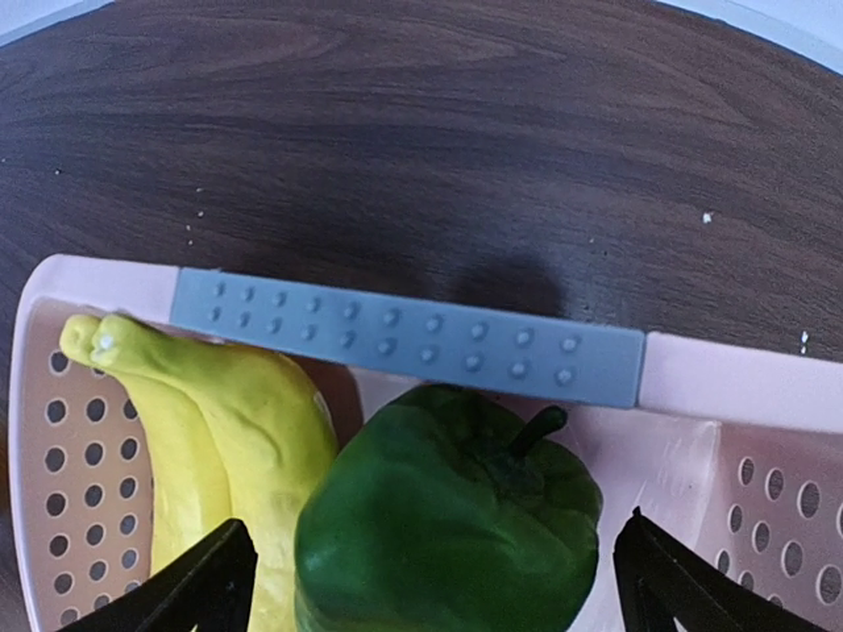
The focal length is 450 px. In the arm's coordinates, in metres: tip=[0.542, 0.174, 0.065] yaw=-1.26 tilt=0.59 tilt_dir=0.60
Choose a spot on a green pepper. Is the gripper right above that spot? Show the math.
Green pepper: at (449, 520)
Where the gripper would land: (435, 552)
Error right in the image ≈ 0.006 m
Error up in the image ≈ 0.013 m
Image right, in the arm's axes = (cos(yaw), sin(yaw)) = (cos(-1.26), sin(-1.26)) = (0.306, -0.952)
Image up, in the arm's axes = (-sin(yaw), cos(yaw)) = (0.952, 0.306)
Move = error right × image right + error up × image up = 0.006 × (0.306, -0.952) + 0.013 × (0.952, 0.306) = (0.014, -0.002) m
Target = tip + move = (0.542, 0.174) + (0.014, -0.002) = (0.556, 0.172) m
Length of the move = √(0.014² + (-0.002)²) = 0.014 m
Lined up (within 0.02 m)? 0.014 < 0.02, so yes
